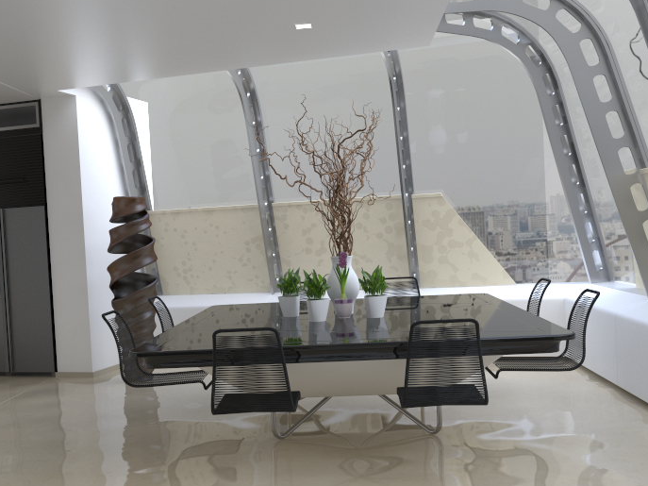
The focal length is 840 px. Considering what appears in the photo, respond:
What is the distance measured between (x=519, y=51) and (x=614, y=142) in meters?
1.63

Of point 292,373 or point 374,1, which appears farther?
point 374,1

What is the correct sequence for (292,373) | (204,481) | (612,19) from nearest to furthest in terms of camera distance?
(204,481) → (292,373) → (612,19)

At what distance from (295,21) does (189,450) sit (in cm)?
310

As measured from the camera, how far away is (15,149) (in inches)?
343

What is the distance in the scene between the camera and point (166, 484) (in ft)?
15.3

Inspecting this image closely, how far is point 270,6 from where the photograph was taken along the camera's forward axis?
562 centimetres

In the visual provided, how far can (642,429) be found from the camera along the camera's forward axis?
545 cm

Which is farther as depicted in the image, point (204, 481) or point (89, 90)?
point (89, 90)

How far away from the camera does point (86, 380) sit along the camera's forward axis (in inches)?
328

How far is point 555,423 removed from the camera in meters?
5.73

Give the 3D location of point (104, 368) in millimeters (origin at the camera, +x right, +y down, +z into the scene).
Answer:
(-2324, 1326, 8724)

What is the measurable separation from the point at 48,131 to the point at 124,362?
13.2 feet

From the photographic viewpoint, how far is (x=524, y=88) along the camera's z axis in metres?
8.23

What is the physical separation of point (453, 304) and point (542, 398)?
3.28 ft

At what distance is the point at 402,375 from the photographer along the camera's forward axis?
5103 mm

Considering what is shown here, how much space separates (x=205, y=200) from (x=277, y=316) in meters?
3.48

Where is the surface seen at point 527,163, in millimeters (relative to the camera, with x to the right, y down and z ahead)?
(2023, -786, 8444)

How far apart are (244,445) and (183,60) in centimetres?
342

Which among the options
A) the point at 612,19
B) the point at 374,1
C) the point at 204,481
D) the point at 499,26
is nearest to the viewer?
the point at 204,481

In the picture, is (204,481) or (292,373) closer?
(204,481)

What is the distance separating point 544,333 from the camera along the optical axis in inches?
182

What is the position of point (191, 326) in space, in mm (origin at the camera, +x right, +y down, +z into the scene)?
(-946, 590, 5896)
